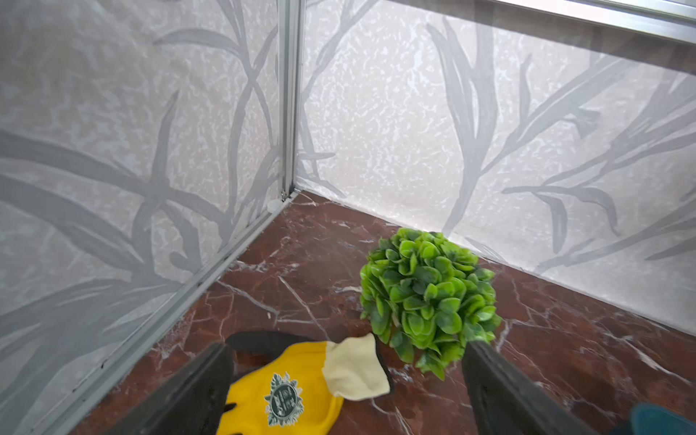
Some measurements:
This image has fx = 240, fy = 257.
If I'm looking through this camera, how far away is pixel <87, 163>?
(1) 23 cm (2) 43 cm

(1) 23 cm

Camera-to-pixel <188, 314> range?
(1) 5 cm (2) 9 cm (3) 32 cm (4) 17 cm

(3) 32 cm

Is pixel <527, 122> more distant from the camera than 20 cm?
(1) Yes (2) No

(1) Yes

